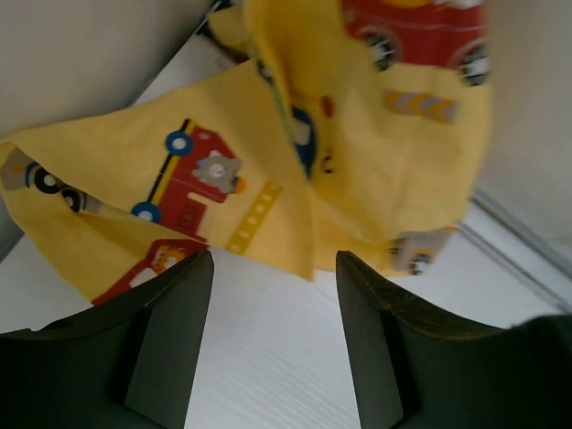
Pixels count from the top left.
How far does the camera sit from the surface at x=102, y=293? (in millimeters)
225
How far does the camera sit from the surface at x=402, y=131? (in millimeters)
196
How far does the camera sit from the surface at x=235, y=235? (in millimeters)
240
How far does the camera sit from the surface at x=501, y=246? (in millimeters)
309
How far does the camera sit from the surface at x=281, y=149? (in millimeters)
247
How far does the camera sit from the surface at x=166, y=290? (in millimeters)
99
